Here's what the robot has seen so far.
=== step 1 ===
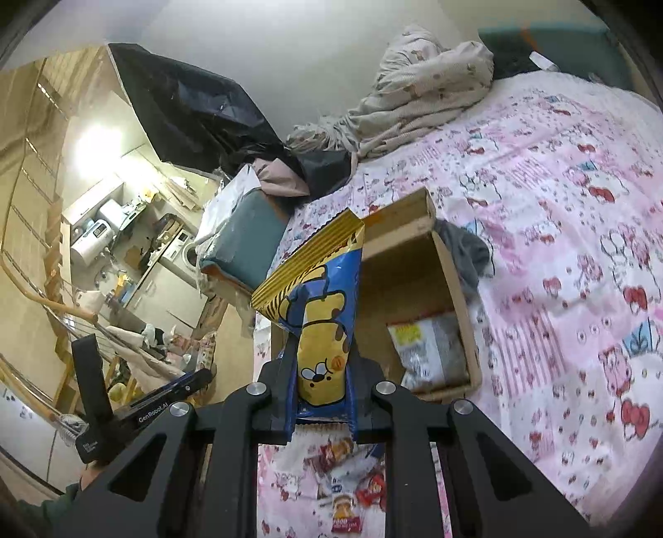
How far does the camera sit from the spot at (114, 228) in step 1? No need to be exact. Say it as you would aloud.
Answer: eight feet
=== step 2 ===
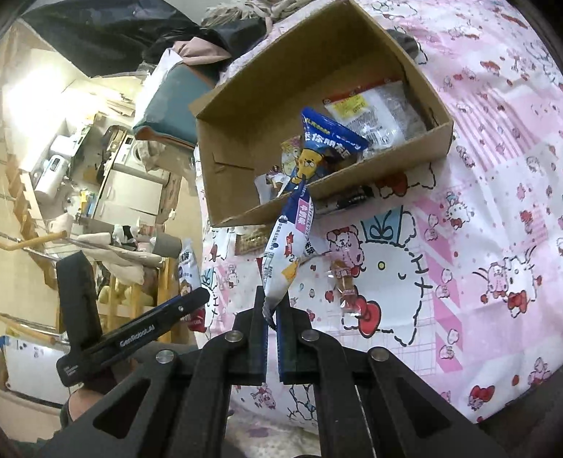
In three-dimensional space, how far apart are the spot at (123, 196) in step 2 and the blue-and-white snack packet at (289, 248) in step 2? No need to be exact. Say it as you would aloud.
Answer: nine feet
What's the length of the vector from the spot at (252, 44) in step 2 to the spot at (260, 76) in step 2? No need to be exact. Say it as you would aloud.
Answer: two feet
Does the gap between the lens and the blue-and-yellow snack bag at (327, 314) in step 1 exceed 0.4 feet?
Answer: no
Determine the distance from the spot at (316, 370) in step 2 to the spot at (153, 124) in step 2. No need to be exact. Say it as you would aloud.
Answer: two feet
